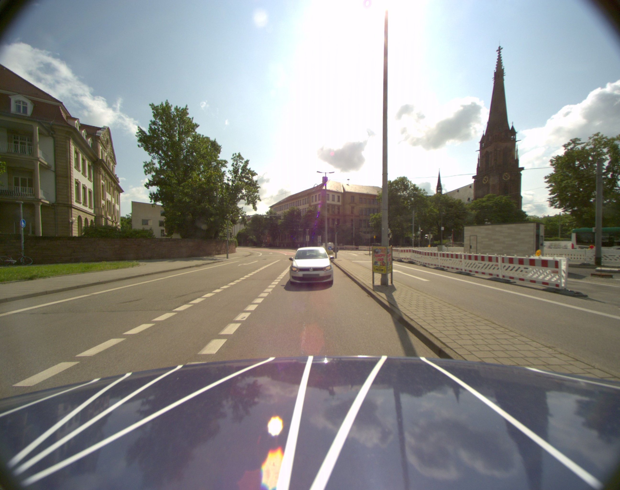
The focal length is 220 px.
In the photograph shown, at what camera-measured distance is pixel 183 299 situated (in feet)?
23.4

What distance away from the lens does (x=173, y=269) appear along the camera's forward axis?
49.7 ft

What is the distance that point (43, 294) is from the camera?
7.71 meters

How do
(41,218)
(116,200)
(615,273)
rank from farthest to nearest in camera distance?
(116,200) > (41,218) > (615,273)

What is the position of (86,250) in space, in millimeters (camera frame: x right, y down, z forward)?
(-19357, 279, 18771)

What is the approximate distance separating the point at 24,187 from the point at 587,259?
56.9 metres

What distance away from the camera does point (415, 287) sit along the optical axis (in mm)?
7982

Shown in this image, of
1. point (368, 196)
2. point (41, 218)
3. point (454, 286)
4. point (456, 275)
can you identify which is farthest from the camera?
point (368, 196)

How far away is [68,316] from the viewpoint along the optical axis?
549 cm

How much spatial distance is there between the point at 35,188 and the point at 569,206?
265ft

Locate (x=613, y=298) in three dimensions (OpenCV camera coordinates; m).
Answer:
(9.16, 1.56, 6.61)

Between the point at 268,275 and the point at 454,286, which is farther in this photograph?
the point at 268,275

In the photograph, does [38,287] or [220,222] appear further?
[220,222]

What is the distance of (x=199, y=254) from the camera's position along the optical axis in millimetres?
28427

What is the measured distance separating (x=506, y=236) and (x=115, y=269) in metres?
25.4

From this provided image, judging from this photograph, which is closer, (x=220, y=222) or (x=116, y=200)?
(x=220, y=222)

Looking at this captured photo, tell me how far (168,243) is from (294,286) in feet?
72.9

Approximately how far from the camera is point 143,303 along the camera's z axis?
6.77 m

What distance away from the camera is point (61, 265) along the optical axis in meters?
15.7

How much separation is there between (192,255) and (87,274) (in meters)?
15.7

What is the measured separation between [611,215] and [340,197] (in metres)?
57.5

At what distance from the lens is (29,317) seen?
5.58 metres

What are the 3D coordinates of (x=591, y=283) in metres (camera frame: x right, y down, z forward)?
(12.71, 1.66, 9.88)
